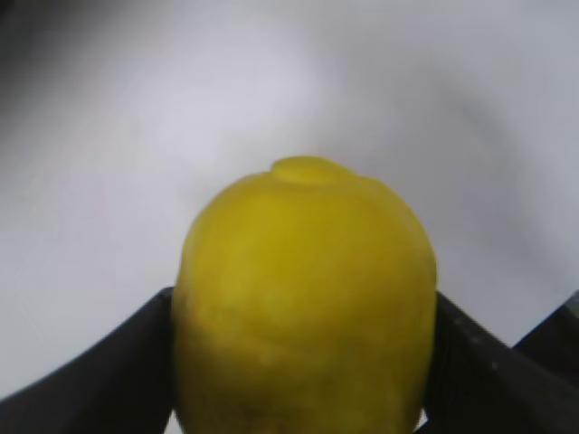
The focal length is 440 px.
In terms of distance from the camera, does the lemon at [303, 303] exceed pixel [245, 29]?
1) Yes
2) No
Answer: 2
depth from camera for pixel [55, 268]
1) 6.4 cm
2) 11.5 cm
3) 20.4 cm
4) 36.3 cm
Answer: 3
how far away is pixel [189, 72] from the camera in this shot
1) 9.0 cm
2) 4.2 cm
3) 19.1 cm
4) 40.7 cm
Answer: 3
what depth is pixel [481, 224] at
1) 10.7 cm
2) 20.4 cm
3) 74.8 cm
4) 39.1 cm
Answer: 2
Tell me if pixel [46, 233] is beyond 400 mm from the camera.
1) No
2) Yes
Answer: 1
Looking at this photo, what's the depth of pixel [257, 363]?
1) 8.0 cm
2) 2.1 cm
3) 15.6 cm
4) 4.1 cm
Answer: 1
